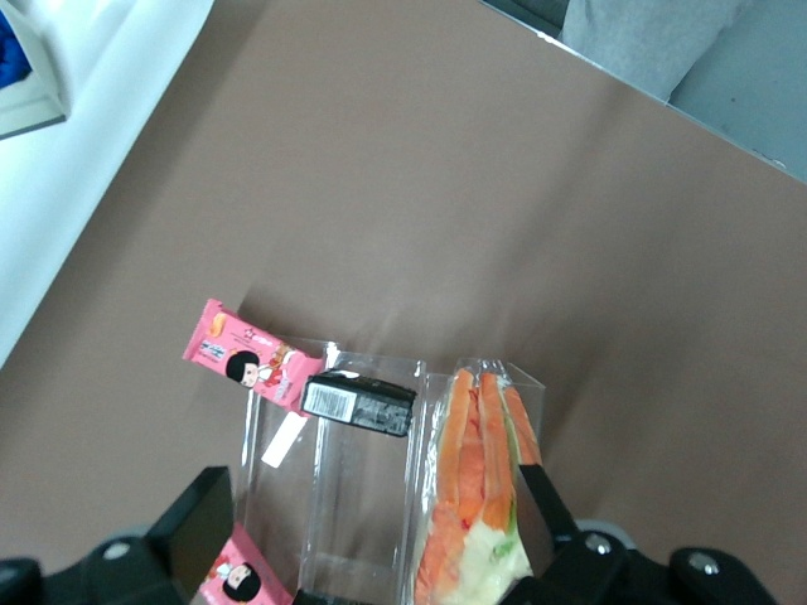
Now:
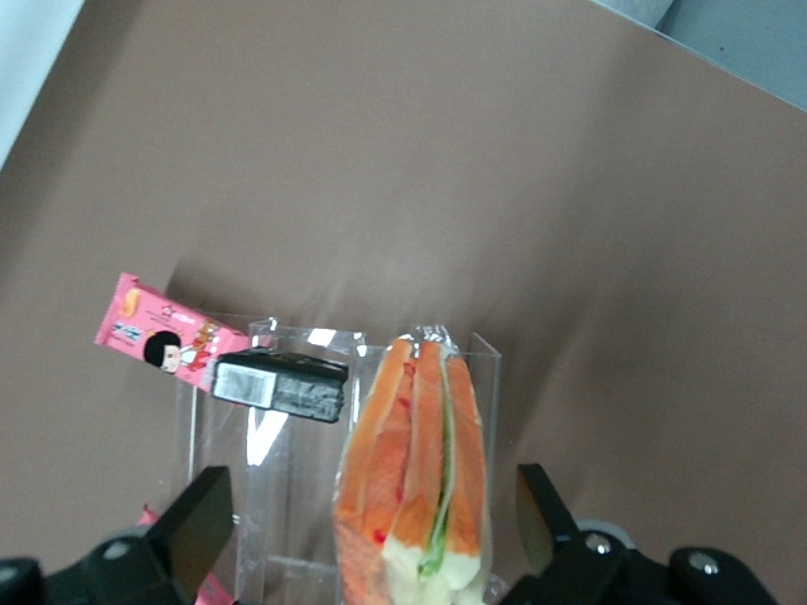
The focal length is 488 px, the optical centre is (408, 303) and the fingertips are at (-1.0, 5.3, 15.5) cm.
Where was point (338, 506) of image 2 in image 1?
[438, 498]
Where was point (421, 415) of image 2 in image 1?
[490, 433]
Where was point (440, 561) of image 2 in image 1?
[512, 545]
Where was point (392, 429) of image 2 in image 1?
[468, 443]
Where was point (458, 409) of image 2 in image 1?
[517, 429]
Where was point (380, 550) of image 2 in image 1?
[464, 535]
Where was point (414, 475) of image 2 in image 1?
[491, 479]
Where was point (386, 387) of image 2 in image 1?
[458, 409]
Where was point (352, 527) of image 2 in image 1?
[448, 515]
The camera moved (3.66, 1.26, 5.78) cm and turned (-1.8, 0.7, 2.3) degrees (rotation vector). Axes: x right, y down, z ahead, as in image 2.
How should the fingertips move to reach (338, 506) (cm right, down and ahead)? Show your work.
Match in image 1: (438, 498)
Lens distortion: small
Without the rotation = (438, 498) rotated by (1.8, -0.7, -2.3) degrees = (439, 479)
Disparity in x = 439 − 338 = 101 px
Pixels from centre = 439 − 408 = 31 px
Depth = (focal length × move right − pixels from centre × move ahead) / disparity = (488 × 3.66 − 31 × 5.78) / 101 = (1786.08 − 179.18) / 101 = 1606.9 / 101 = 15.9 cm
Right of the camera = (x − centre x) × depth / focal length = (338 − 408) × 15.9 / 488 = -2.3 cm
Down from the camera = (y − centre y) × depth / focal length = (506 − 303) × 15.9 / 488 = 6.6 cm
From the fingertips = (right, down, depth) − fingertips = (-2.3, 6.6, 15.9) − (-1.0, 5.3, 15.5) = (-1.3, 1.3, 0.4) cm
Would the fingertips close on that exact spot? maybe
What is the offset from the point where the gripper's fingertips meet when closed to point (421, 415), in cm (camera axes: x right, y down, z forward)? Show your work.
Match in image 1: (490, 433)
Lens distortion: small
Without the rotation = (490, 433) rotated by (1.8, -0.7, -2.3) degrees = (488, 413)
Disparity in x = 488 − 421 = 67 px
Pixels from centre = 488 − 408 = 80 px
Depth = (focal length × move right − pixels from centre × move ahead) / disparity = (488 × 3.66 − 80 × 5.78) / 67 = (1786.08 − 462.4) / 67 = 1323.68 / 67 = 19.8 cm
Right of the camera = (x − centre x) × depth / focal length = (421 − 408) × 19.8 / 488 = 0.5 cm
Down from the camera = (y − centre y) × depth / focal length = (415 − 303) × 19.8 / 488 = 4.5 cm
From the fingertips = (right, down, depth) − fingertips = (0.5, 4.5, 19.8) − (-1.0, 5.3, 15.5) = (1.5, -0.8, 4.3) cm
Would the fingertips close on that exact spot? no
